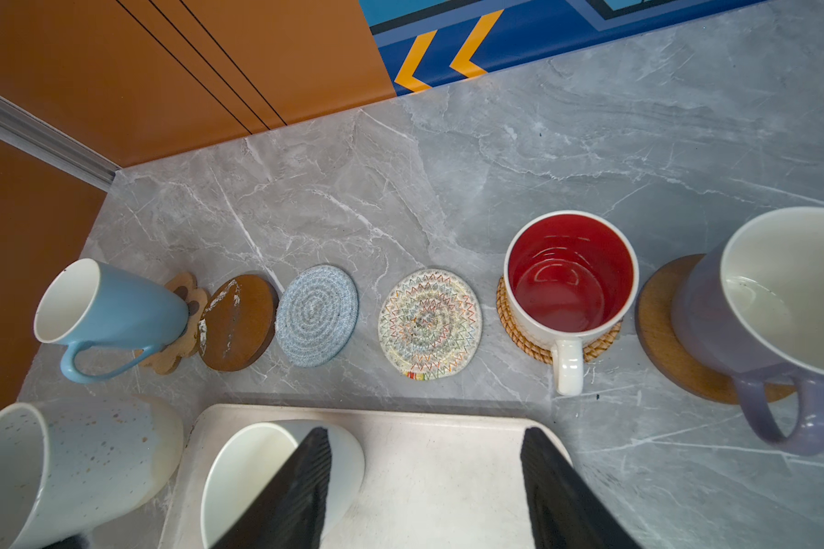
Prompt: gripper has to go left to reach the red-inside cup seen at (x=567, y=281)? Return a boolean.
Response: false

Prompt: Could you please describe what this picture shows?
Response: The picture shows several cups and coasters on a grey marbled surface, with a pale tray at the bottom and two dark gripper fingers in the foreground.

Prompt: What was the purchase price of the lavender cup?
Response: The price of the lavender cup cannot be determined from the photo.

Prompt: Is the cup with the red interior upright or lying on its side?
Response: It is upright.

